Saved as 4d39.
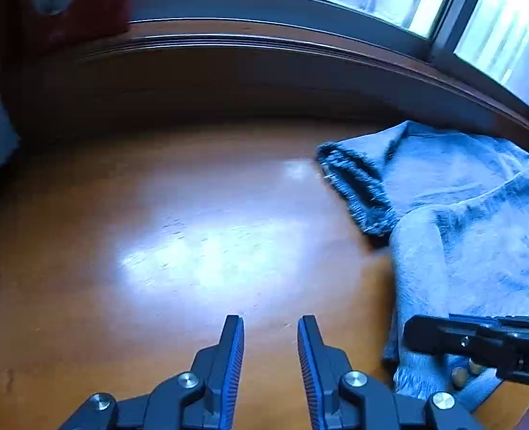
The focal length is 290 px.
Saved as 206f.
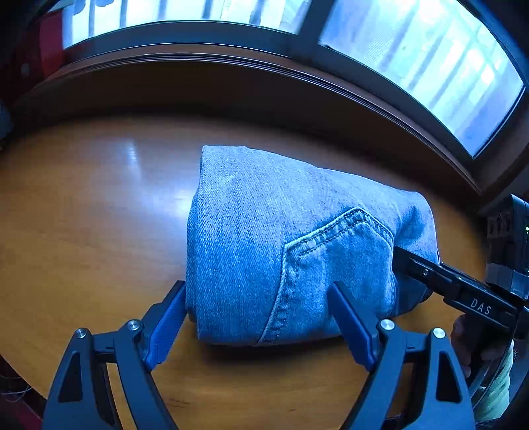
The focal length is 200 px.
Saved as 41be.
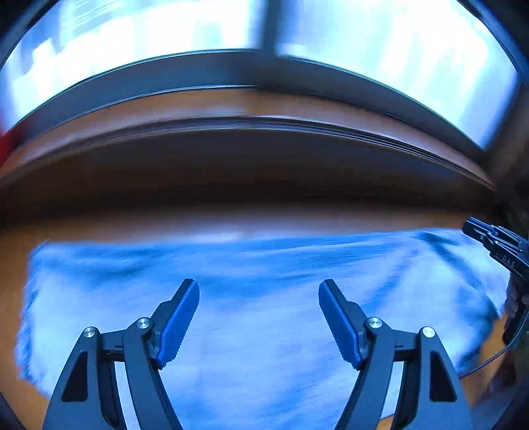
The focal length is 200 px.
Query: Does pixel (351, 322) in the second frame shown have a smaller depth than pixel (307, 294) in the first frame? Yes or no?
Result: Yes.
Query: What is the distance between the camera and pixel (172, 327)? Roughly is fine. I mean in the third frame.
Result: 7 centimetres.
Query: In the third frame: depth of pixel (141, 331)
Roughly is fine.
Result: 6 centimetres.
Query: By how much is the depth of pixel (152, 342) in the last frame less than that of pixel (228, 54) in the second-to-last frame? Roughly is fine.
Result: 13 centimetres.
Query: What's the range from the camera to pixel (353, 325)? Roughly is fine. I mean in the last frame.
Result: 7 centimetres.
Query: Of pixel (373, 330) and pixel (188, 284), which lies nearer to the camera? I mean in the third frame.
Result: Pixel (373, 330).
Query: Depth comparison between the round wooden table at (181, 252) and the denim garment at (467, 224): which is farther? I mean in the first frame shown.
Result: The denim garment.
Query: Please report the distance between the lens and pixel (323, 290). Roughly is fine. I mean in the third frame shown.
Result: 10 centimetres.
